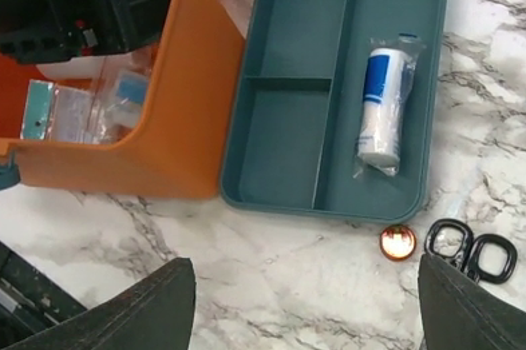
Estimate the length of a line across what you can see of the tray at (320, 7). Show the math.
True size: about 15.7 cm
Edges: (242, 69), (434, 90)
Size in pixels = sqrt((434 - 242)^2 + (90 - 69)^2) = 193 px
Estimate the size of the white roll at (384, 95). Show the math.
True size: about 8.8 cm
Edges: (376, 166), (390, 48)
Size in pixels = sqrt((390 - 376)^2 + (166 - 48)^2) = 119 px
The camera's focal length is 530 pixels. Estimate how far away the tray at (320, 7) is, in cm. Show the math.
Depth = focal length * true size / size in pixels = 530 * 15.7 / 193 = 43.1 cm
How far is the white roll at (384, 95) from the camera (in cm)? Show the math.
Depth = focal length * true size / size in pixels = 530 * 8.8 / 119 = 39.2 cm
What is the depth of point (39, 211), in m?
0.480
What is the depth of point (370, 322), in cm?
37.5
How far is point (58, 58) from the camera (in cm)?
30.2
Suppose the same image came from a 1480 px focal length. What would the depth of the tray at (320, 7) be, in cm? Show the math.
Depth = focal length * true size / size in pixels = 1480 * 15.7 / 193 = 120.4 cm
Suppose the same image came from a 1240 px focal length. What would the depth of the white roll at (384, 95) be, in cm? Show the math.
Depth = focal length * true size / size in pixels = 1240 * 8.8 / 119 = 91.7 cm
